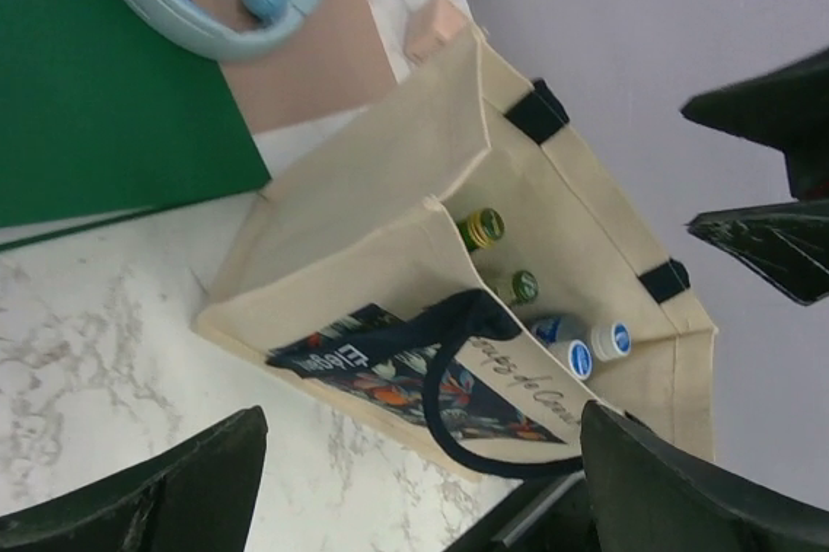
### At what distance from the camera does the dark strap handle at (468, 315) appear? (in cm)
30.4

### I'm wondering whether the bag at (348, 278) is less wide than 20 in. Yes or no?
yes

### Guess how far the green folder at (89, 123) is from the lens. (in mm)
379

